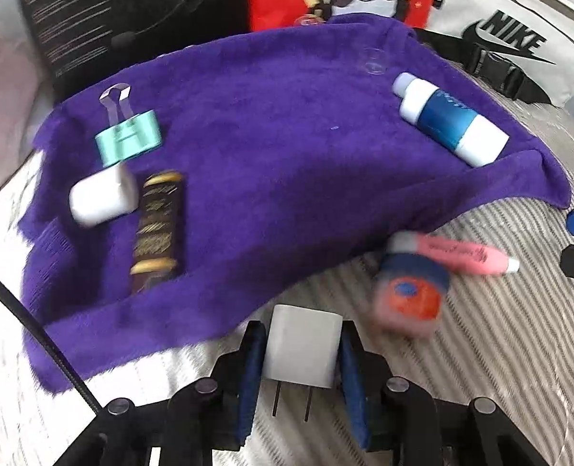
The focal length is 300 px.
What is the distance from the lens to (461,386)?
0.361 ft

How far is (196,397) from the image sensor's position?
0.227ft

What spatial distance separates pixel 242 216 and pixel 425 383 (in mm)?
125

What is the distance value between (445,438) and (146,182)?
183 millimetres

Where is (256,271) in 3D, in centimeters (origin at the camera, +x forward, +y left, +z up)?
(10.8, 1.1, -1.4)

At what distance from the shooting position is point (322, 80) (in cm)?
22.5

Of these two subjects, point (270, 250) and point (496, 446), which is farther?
point (270, 250)

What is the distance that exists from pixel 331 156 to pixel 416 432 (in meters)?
0.157

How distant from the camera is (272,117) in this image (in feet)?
0.647

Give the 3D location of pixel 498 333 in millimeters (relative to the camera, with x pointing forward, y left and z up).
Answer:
(123, -115, -53)

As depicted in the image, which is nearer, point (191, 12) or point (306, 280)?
point (306, 280)

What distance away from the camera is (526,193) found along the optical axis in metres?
0.167

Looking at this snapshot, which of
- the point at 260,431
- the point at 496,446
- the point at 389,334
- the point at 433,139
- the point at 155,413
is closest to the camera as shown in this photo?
the point at 496,446

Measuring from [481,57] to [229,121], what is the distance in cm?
30.9

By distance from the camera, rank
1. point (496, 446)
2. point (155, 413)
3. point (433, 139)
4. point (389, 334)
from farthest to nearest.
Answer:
point (433, 139) > point (389, 334) > point (155, 413) > point (496, 446)

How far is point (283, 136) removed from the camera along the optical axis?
18.7cm

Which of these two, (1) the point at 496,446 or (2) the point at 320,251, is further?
(2) the point at 320,251

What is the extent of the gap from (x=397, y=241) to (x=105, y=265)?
0.502ft

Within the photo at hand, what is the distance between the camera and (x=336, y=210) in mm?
156

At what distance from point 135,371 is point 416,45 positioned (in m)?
0.339

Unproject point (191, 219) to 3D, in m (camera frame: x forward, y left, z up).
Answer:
(0.153, 0.052, 0.008)

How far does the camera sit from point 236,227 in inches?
5.94

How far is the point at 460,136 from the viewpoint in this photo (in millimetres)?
162
